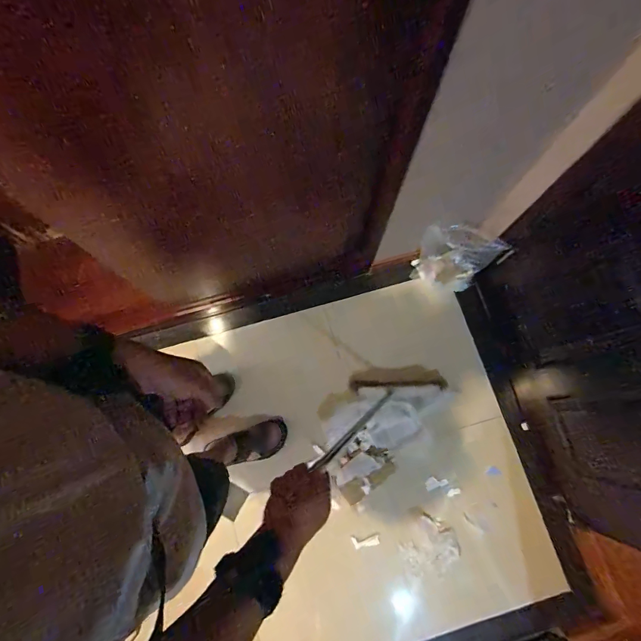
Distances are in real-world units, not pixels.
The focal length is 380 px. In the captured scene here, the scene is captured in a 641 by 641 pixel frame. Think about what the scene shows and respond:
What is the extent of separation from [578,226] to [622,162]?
0.180 metres

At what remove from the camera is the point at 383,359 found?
4.643ft

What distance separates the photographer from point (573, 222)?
1.100 meters

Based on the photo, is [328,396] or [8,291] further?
[328,396]

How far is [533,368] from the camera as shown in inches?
47.85

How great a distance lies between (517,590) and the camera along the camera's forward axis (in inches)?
45.68

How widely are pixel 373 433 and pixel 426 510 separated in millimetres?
304

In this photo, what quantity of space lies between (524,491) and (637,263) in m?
0.738

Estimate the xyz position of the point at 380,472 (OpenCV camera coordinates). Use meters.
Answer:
(0.206, 0.523, 1.314)

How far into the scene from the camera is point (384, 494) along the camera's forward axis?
1284 mm

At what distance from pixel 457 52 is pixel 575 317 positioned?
0.798 metres

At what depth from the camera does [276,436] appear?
1328 millimetres

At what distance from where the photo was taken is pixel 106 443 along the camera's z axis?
1.344ft

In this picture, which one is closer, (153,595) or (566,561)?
(153,595)

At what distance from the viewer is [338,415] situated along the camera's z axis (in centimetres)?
134.2

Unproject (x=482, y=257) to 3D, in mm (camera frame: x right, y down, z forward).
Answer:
(535, -210, 1265)

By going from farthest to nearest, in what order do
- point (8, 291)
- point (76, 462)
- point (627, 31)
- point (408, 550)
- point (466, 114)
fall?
1. point (408, 550)
2. point (466, 114)
3. point (627, 31)
4. point (76, 462)
5. point (8, 291)

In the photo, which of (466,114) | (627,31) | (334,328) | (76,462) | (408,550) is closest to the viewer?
(76,462)

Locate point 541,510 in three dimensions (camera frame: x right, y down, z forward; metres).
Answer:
(0.669, 0.576, 1.157)

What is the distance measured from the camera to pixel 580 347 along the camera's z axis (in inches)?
43.93

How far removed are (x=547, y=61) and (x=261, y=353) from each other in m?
1.160

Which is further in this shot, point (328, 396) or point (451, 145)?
point (328, 396)

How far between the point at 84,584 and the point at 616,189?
1340 mm
